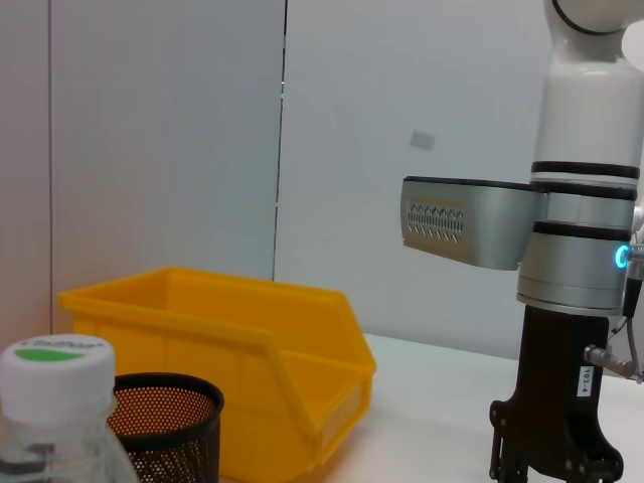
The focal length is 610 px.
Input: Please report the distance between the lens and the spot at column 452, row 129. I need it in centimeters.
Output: 77.3 centimeters
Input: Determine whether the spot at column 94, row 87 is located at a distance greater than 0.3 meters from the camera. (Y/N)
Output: Y
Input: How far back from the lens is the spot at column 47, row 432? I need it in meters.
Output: 0.165 meters
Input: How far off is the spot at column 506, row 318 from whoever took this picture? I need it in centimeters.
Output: 78.4 centimeters
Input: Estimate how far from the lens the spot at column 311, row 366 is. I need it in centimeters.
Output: 53.7 centimeters
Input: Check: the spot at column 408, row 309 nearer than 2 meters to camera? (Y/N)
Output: Y
